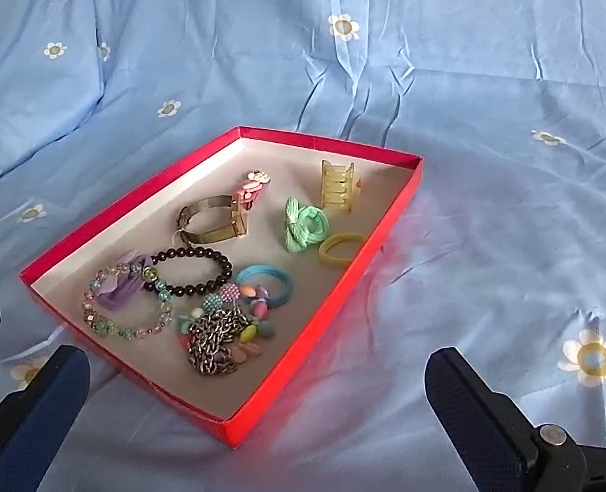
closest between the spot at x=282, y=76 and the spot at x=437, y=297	spot at x=437, y=297
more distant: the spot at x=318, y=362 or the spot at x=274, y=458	spot at x=318, y=362
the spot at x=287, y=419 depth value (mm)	184
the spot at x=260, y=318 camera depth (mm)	239
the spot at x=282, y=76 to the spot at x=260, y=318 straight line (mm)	453
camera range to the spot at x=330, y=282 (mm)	269
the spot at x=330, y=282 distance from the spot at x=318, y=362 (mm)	69
